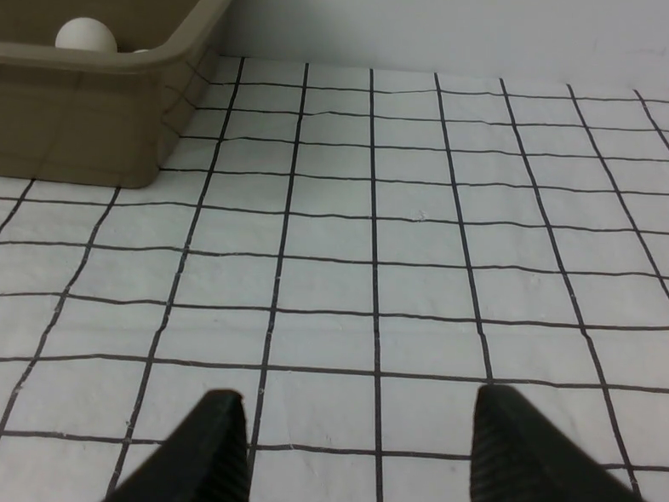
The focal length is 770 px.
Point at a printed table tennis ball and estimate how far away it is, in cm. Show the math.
Position in the image: (83, 32)
Opposite edges: (59, 31), (112, 36)
Apparent size = sqrt((112 - 59)^2 + (36 - 31)^2) = 53 px
Physical size: about 3.5 cm
Depth = focal length * physical size / apparent size = 770 * 3.5 / 53 = 50.8 cm
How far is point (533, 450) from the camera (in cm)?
9.3
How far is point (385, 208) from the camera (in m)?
0.435
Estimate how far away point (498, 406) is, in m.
0.106
